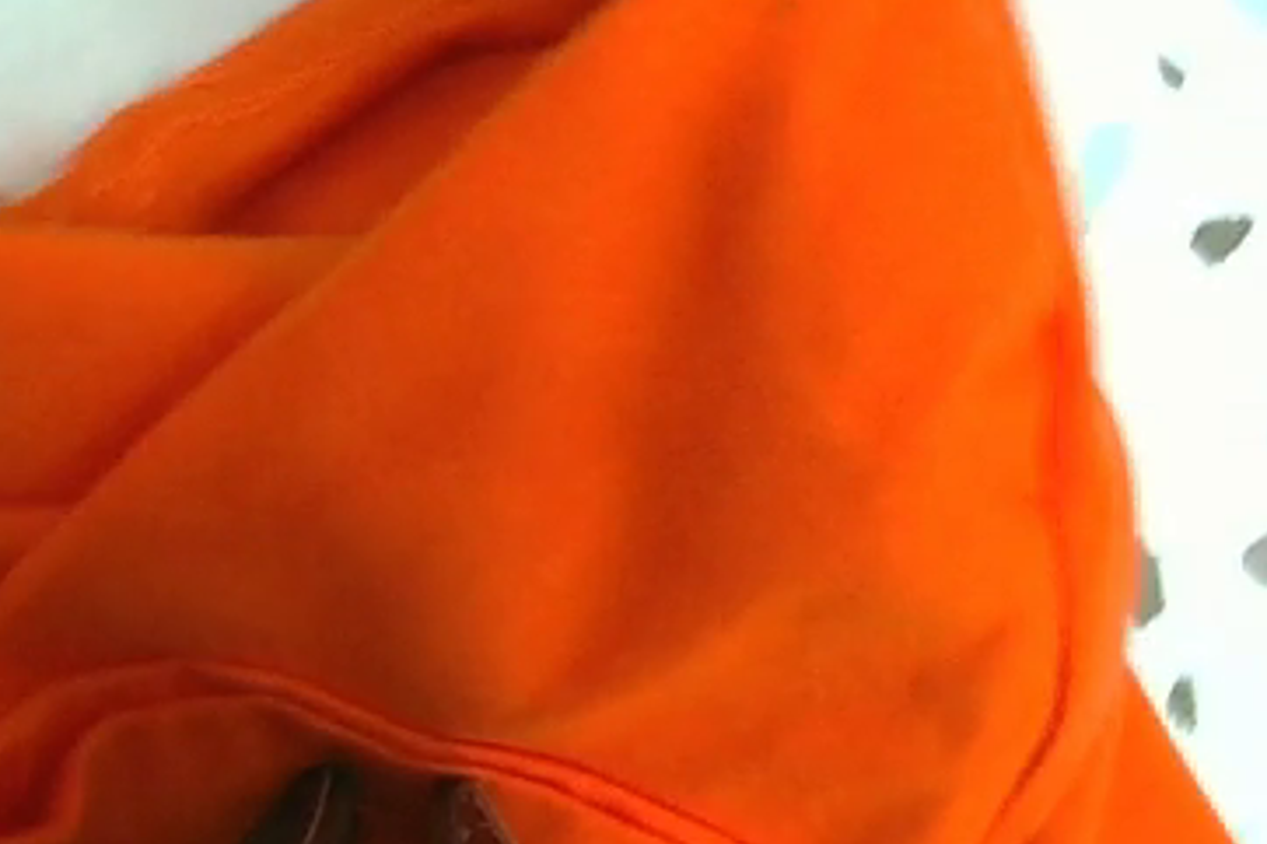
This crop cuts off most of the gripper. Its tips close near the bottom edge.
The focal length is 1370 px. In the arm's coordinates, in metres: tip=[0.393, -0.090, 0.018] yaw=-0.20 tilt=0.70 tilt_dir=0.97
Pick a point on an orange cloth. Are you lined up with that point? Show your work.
Orange cloth: at (547, 386)
Where the gripper would land if it went straight down: (388, 807)
Error right in the image ~ 0.014 m
Error up in the image ~ 0.045 m
Image right, in the arm's axes = (cos(yaw), sin(yaw)) = (cos(-0.20), sin(-0.20)) = (0.980, -0.199)
Image up, in the arm's axes = (-sin(yaw), cos(yaw)) = (0.199, 0.980)
Move = error right * image right + error up * image up = 0.014 * (0.980, -0.199) + 0.045 * (0.199, 0.980) = (0.023, 0.041) m
Target = tip + move = (0.393, -0.090) + (0.023, 0.041) = (0.416, -0.049) m
Length of the move = sqrt(0.023**2 + 0.041**2) = 0.047 m
Lined up (within 0.02 m)? 0.047 >= 0.02, so no
